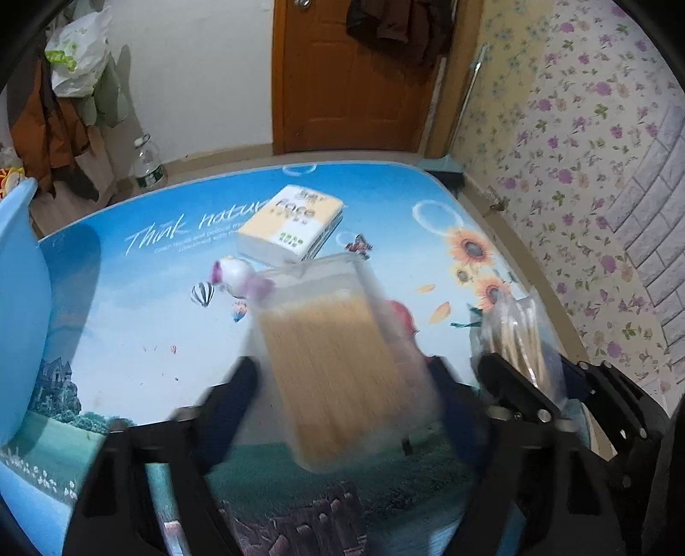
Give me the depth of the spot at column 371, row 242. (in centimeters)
18.5 cm
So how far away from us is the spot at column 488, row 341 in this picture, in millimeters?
123 mm
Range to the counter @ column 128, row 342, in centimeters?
11.8 cm
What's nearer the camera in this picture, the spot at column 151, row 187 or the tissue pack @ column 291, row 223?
The tissue pack @ column 291, row 223
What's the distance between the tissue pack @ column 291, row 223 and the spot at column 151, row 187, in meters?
1.387 m
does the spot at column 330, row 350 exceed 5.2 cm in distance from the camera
Yes
